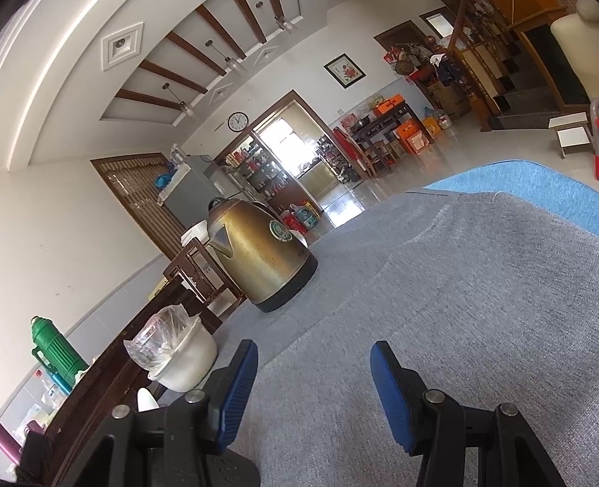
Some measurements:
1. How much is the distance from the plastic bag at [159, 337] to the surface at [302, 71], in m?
4.48 metres.
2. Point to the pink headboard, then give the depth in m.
Pink headboard not found.
